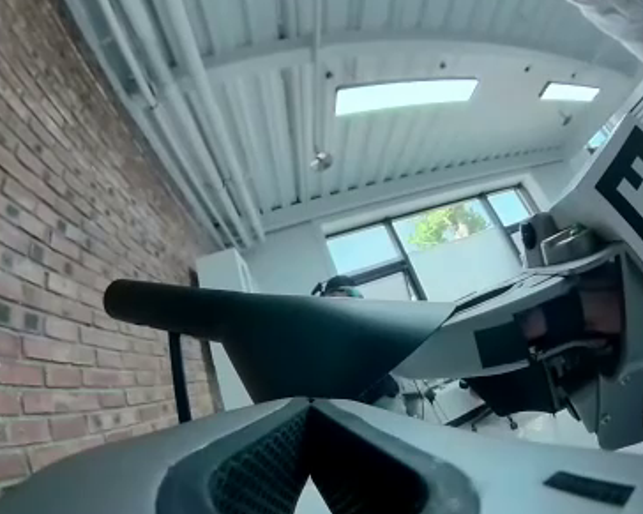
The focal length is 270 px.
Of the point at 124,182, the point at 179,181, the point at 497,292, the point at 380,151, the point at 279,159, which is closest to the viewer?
the point at 497,292

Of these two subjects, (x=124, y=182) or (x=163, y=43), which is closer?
(x=124, y=182)

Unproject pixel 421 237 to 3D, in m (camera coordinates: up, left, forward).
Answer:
(0.279, -1.403, 3.647)

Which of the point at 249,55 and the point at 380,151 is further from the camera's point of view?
the point at 380,151

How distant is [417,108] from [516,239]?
2652 millimetres

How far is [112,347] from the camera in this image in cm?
66.5

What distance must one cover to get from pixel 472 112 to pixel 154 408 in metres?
3.815

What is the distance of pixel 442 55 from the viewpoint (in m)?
1.944

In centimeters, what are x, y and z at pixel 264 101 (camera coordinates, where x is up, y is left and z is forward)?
(123.3, 43.8, 191.4)

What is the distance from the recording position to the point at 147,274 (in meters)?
1.046

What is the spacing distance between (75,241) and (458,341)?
0.944m

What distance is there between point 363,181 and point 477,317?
134.82 inches

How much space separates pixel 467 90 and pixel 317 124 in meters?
1.318

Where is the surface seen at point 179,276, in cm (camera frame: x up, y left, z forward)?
(-10.9, 82.6, 142.3)

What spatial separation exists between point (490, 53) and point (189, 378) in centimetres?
311.1

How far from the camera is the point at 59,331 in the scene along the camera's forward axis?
470mm

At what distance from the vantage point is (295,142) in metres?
2.424

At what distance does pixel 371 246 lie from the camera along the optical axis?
3.596 meters

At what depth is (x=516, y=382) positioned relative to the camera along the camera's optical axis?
0.133 m

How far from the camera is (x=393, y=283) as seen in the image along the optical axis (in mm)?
3428

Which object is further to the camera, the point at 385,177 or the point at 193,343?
the point at 385,177

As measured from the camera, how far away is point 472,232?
370.4 centimetres

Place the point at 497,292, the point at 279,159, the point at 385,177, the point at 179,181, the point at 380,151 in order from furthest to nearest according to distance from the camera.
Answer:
the point at 385,177 → the point at 380,151 → the point at 279,159 → the point at 179,181 → the point at 497,292
